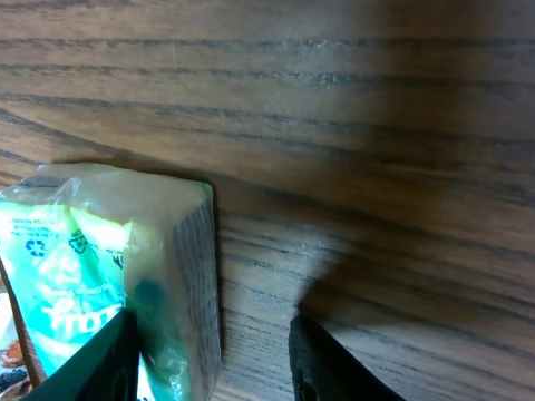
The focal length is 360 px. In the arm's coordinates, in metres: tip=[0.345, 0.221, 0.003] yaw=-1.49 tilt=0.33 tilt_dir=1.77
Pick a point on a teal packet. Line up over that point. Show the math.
Teal packet: at (104, 227)
Going straight down, the gripper lands at: (233, 305)
Gap right in the image ≈ -0.023 m
Gap up in the image ≈ 0.034 m
Image right, in the arm's axes = (cos(yaw), sin(yaw)) = (cos(-1.49), sin(-1.49)) = (0.081, -0.997)
Image up, in the arm's axes = (-sin(yaw), cos(yaw)) = (0.997, 0.081)
Move = gap right × image right + gap up × image up = -0.023 × (0.081, -0.997) + 0.034 × (0.997, 0.081) = (0.032, 0.026) m
Goal = tip + move = (0.345, 0.221) + (0.032, 0.026) = (0.377, 0.247) m
Distance to move = √(0.032² + 0.026²) = 0.041 m
Lined up already (within 0.02 m)? 0.041 ≥ 0.02, so no
